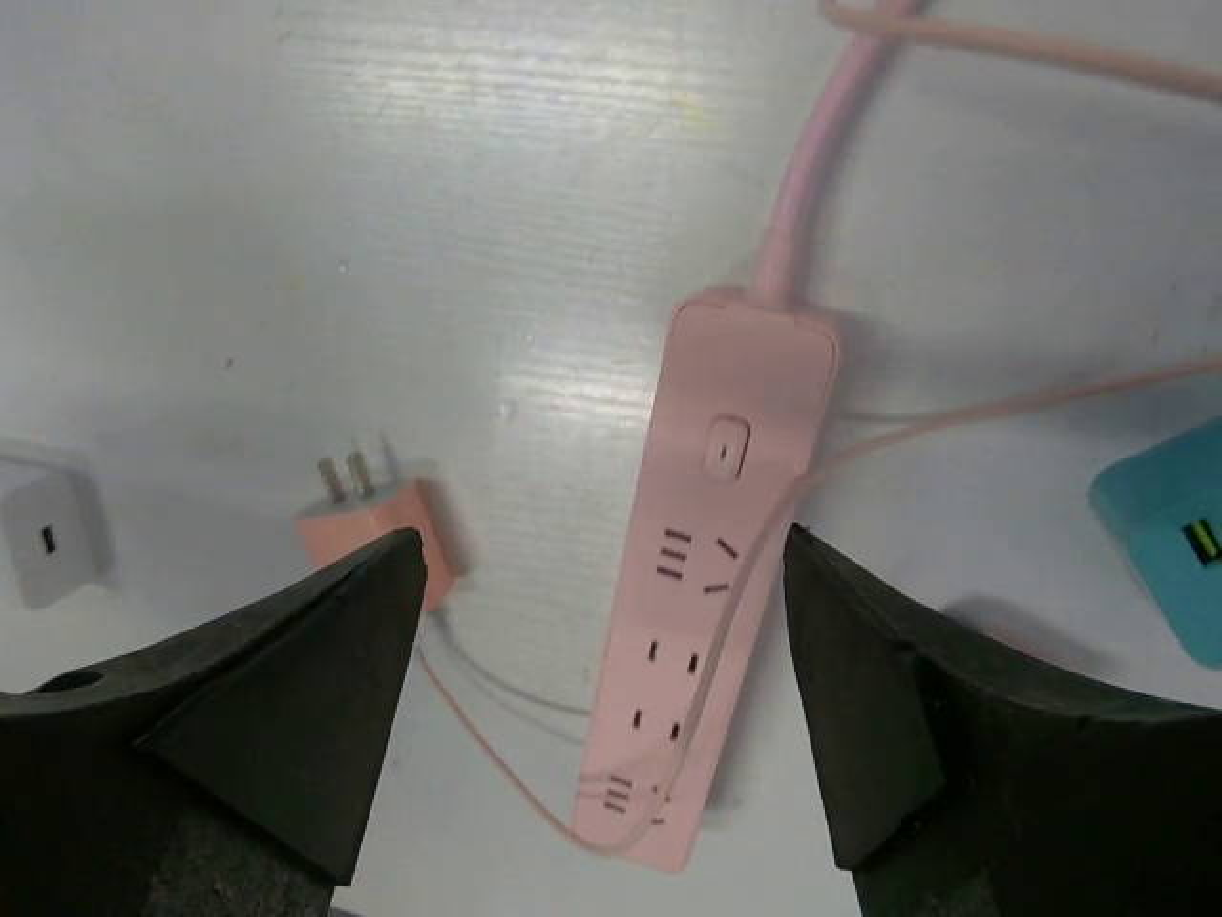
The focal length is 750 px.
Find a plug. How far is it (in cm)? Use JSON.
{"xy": [340, 524], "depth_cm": 24.8}
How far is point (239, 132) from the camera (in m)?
0.235
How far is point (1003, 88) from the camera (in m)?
0.178
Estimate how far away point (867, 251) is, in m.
0.199
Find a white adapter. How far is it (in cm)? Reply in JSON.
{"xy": [48, 562], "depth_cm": 30.8}
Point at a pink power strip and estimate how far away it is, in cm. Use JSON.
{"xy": [745, 386], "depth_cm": 19.4}
